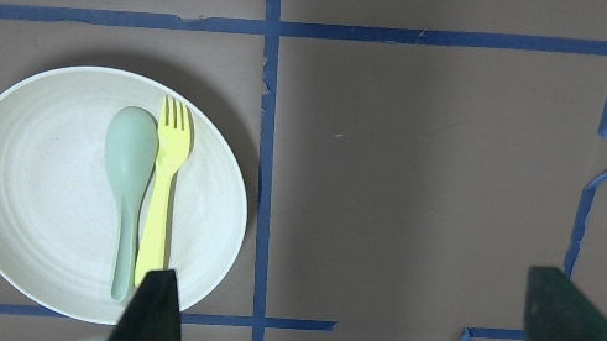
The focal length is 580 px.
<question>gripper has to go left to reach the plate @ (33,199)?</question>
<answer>Yes.</answer>
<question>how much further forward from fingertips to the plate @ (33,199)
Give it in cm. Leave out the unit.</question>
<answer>25.4</answer>
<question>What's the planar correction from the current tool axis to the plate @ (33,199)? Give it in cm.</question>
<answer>left by 21.9 and down by 5.8</answer>
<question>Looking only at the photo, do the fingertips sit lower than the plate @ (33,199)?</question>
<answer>Yes.</answer>
